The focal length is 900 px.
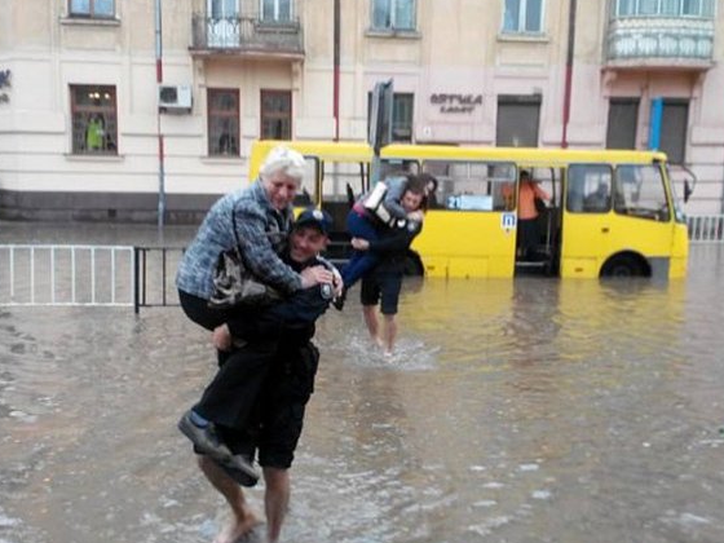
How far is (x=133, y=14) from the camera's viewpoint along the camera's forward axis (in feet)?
76.5

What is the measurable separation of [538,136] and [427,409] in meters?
18.7

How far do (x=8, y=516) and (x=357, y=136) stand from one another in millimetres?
20153

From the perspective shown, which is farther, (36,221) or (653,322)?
(36,221)

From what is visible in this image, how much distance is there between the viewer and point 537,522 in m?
4.86

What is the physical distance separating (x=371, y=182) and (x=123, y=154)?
15.1 m

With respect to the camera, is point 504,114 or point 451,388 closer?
point 451,388

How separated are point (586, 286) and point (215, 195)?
41.7 feet

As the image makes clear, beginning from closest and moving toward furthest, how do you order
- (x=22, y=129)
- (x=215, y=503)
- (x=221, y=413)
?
(x=221, y=413) → (x=215, y=503) → (x=22, y=129)

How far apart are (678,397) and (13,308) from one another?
7682 millimetres

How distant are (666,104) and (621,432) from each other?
20.2 m

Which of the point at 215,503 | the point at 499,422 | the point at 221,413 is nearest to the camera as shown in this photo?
the point at 221,413

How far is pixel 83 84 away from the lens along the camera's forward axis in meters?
23.5

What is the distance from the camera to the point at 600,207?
48.0ft

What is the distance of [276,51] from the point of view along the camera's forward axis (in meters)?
23.1

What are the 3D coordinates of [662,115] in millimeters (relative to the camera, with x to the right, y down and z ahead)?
(8198, -4251, 24749)

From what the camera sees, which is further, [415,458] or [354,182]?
[354,182]

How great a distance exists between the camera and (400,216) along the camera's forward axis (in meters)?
8.07

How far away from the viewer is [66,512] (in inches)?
191

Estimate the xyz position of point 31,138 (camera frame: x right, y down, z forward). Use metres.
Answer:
(-8.65, -3.47, 23.35)

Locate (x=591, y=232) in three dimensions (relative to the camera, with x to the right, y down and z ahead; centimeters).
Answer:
(373, -64, 1471)

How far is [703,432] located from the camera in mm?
6438

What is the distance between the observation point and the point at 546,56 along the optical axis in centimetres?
2440
